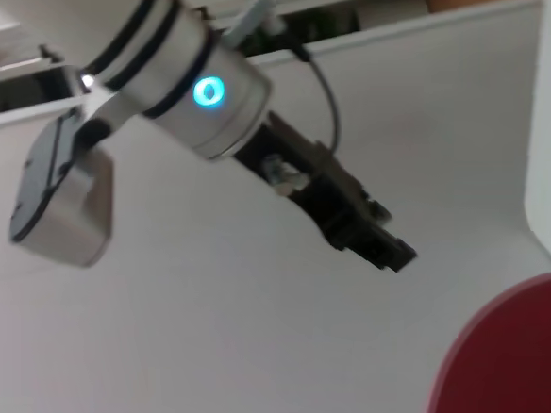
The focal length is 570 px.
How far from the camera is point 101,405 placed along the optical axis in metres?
0.60

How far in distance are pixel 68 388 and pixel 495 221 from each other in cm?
51.9

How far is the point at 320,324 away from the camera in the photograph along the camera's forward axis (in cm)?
62.6

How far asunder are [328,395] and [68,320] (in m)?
0.31

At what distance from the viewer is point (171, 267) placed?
0.70m

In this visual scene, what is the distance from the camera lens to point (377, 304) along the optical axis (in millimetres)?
633

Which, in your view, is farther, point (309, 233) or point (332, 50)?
point (332, 50)

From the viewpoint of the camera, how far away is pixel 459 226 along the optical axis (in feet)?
2.27

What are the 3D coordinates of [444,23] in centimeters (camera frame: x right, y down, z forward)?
(29.0, -31.5, 99.5)

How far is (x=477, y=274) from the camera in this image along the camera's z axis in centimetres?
64.3

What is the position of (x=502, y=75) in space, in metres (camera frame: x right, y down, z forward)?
(0.343, -0.198, 0.879)

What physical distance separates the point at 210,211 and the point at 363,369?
0.965 ft

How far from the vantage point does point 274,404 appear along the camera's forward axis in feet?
1.86

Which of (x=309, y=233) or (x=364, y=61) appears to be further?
(x=364, y=61)

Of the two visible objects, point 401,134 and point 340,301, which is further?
point 401,134

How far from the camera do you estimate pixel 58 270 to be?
0.72 metres

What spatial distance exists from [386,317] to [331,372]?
8.7 cm

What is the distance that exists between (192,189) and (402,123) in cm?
31.5

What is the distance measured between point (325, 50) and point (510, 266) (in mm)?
500

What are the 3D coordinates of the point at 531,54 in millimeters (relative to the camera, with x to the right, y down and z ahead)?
(400, -238, 909)

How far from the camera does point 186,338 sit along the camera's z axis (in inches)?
25.07
